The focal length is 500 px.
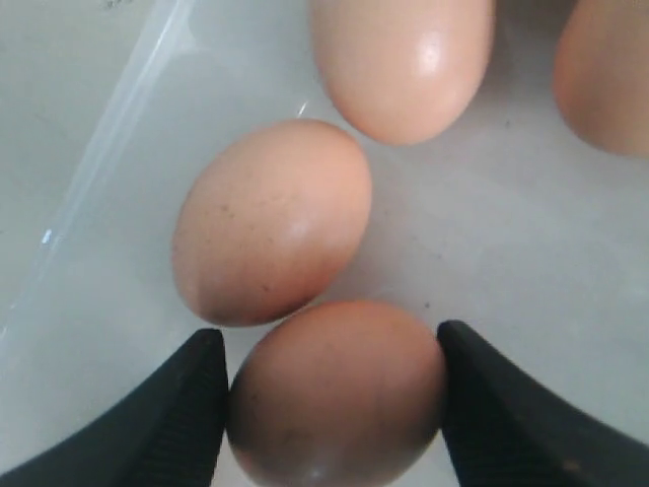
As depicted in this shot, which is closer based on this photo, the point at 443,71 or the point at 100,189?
the point at 443,71

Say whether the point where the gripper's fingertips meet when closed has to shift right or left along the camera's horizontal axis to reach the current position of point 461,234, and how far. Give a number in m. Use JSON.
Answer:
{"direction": "right", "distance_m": 0.035}

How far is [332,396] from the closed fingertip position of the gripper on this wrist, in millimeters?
32

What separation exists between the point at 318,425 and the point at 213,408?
1.9 cm

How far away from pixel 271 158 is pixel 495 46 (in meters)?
0.07

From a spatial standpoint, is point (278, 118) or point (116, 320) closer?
point (278, 118)

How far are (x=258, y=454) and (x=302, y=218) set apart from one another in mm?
46

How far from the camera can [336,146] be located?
0.363ft

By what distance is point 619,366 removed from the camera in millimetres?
115

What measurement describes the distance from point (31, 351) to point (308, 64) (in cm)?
15.1

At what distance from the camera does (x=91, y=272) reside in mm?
184

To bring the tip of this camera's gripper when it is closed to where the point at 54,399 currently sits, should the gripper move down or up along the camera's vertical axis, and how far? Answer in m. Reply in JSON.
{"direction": "down", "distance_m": 0.032}

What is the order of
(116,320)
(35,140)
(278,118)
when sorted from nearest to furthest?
(278,118) < (116,320) < (35,140)

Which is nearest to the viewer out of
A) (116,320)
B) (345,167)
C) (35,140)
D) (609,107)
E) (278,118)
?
(609,107)

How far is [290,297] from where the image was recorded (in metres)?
0.11

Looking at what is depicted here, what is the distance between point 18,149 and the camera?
207 millimetres

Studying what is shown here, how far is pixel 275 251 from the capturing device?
104 millimetres

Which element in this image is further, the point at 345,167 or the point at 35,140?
the point at 35,140

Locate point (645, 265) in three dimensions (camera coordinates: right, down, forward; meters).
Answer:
(0.073, 0.009, 0.114)

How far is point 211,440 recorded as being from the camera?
0.07 metres

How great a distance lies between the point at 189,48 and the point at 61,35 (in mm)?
66

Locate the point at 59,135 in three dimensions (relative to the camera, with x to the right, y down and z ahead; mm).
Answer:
(-103, -34, 198)

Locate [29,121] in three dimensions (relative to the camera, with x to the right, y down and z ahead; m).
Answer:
(-0.119, -0.042, 0.206)

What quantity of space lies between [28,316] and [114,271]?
0.05 meters

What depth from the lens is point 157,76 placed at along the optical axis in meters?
0.18

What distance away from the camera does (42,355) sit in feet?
0.63

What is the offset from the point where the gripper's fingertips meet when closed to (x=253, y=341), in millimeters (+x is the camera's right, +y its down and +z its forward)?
(-16, -9, -13)
